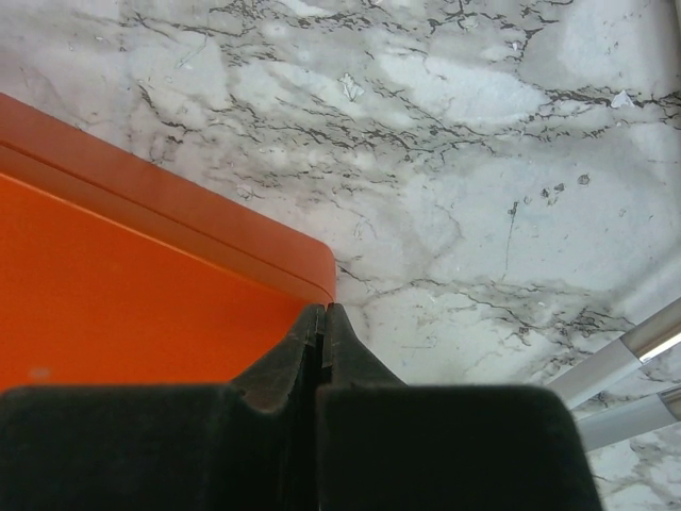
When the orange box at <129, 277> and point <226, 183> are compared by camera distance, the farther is point <226, 183>.
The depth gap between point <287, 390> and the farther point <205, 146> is 4.7 in.
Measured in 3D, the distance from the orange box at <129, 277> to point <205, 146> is 3.0 in.
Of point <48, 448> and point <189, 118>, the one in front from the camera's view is point <48, 448>.
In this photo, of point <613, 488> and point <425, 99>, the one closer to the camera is point <425, 99>.
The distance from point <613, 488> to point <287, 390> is 12.6 in.
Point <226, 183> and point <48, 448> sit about 7.0 in from each other.
